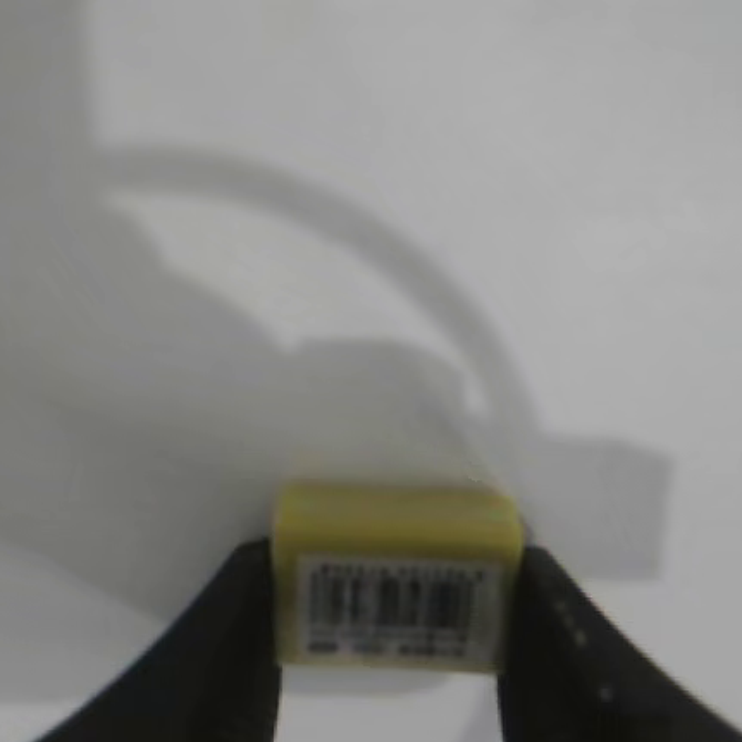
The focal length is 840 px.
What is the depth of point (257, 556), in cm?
11.2
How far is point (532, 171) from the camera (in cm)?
10.1
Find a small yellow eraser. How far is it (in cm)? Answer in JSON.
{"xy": [396, 572], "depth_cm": 10.8}
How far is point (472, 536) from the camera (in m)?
0.11
